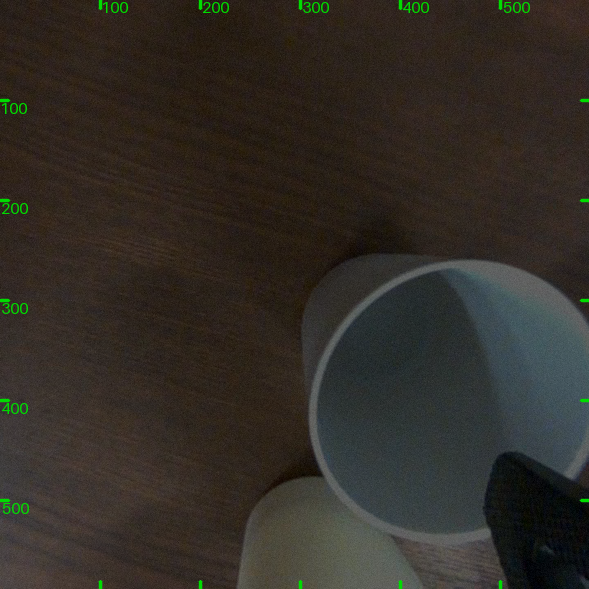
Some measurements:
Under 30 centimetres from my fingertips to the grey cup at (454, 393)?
yes
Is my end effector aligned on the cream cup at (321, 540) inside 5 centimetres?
no
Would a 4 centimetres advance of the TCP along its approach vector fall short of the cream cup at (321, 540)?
yes
